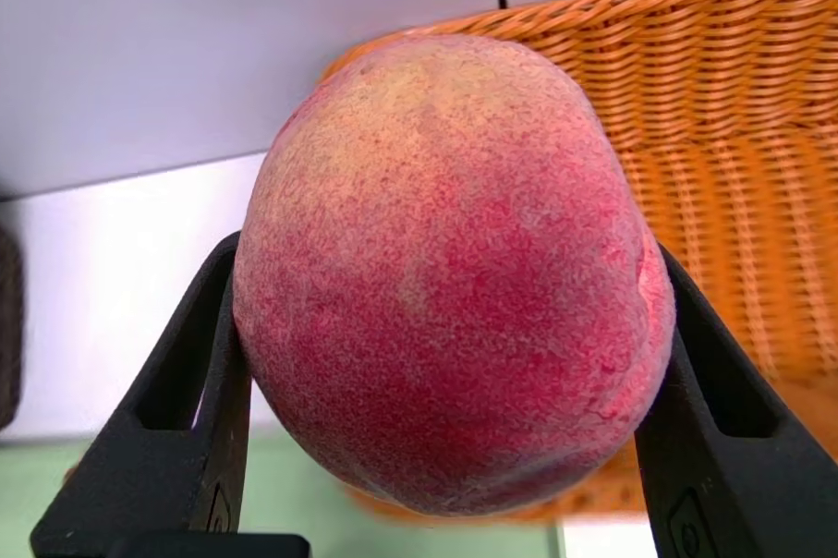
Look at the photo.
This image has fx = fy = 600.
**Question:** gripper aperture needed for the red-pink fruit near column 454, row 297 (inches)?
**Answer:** 2.3

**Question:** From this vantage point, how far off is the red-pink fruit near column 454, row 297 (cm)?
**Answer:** 7.4

